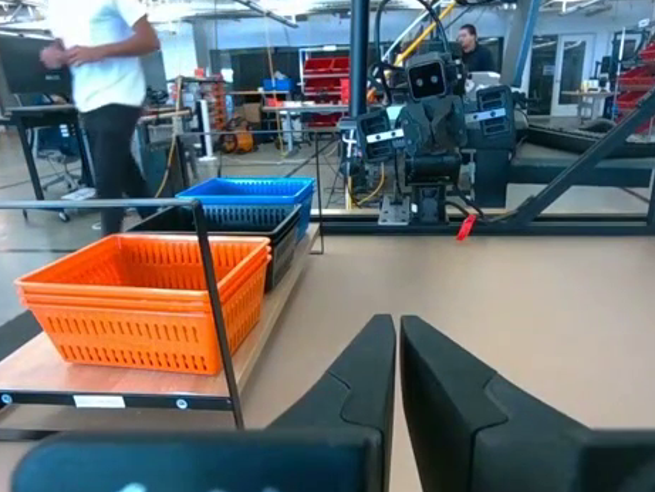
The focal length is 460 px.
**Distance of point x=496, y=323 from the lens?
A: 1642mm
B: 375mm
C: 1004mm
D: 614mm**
B

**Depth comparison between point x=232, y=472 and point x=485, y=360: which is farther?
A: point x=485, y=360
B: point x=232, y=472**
A

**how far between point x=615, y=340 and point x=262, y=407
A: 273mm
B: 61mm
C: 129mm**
A

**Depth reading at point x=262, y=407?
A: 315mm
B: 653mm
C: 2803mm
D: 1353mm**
A

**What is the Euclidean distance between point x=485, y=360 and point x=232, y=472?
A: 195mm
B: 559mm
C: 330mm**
C

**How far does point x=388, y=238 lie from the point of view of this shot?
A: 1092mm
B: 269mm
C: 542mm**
C

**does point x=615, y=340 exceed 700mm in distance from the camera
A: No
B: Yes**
A

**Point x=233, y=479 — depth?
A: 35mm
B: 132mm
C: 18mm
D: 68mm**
A

